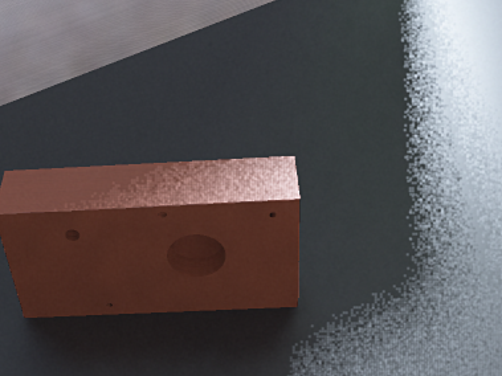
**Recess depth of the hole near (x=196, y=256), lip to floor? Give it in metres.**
0.019

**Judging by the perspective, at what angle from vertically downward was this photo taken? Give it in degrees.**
50

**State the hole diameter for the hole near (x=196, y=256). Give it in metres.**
0.042

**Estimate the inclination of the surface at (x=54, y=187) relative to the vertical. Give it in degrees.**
90

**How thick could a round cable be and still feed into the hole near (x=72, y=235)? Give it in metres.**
0.011

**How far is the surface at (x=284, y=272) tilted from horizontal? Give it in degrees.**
90

